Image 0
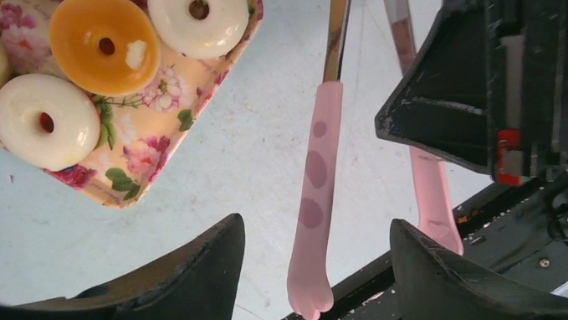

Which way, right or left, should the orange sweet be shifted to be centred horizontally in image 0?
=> right
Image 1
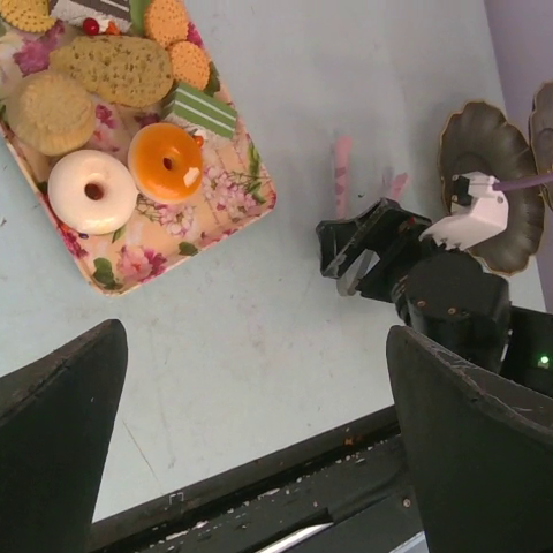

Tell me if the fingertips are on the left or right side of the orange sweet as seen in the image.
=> right
